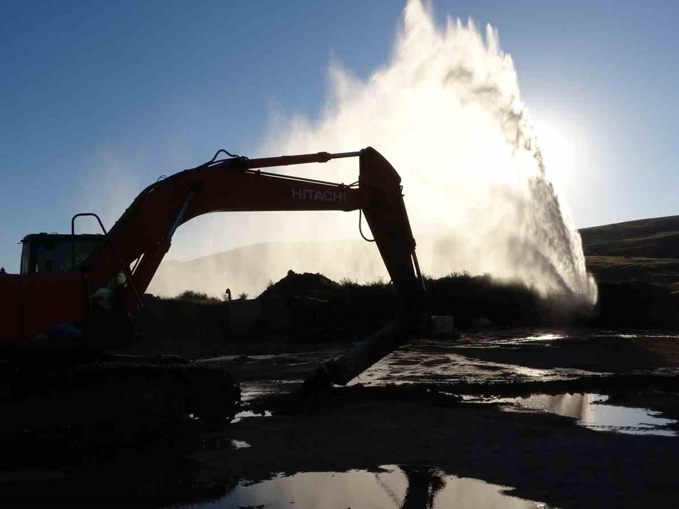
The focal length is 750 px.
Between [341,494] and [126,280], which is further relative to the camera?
[126,280]

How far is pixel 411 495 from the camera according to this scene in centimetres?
641

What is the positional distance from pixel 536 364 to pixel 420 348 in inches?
203

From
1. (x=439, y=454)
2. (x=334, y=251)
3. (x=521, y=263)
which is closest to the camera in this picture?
(x=439, y=454)

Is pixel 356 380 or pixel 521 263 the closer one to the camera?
pixel 356 380

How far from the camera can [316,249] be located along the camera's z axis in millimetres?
79857

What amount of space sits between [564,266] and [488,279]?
3.06m

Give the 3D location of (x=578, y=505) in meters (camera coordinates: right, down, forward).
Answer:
(1.84, 1.94, 5.89)

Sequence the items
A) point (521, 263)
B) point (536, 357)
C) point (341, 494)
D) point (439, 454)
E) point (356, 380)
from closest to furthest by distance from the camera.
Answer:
1. point (341, 494)
2. point (439, 454)
3. point (356, 380)
4. point (536, 357)
5. point (521, 263)

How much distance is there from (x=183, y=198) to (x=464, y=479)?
5.93 metres

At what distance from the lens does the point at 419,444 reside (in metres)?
8.48

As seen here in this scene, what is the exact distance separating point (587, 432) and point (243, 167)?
6.09 m

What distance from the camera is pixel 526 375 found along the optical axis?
15.3 m

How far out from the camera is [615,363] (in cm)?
1756

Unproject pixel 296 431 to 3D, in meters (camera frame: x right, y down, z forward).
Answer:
(-0.53, 2.20, 9.29)

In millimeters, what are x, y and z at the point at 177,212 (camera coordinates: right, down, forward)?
(-2325, -607, 10712)

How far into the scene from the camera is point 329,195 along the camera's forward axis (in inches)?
486

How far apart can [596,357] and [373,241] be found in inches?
339

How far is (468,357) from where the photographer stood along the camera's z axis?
19.2 meters

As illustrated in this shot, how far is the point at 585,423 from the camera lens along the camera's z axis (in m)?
9.51

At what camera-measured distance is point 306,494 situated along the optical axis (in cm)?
650

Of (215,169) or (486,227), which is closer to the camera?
(215,169)

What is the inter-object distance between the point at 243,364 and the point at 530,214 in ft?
51.6
